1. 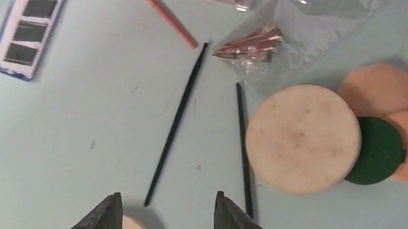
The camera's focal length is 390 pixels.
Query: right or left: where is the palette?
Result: left
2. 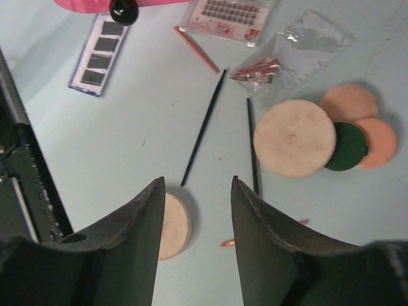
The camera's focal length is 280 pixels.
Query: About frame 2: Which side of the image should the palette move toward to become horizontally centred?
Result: right
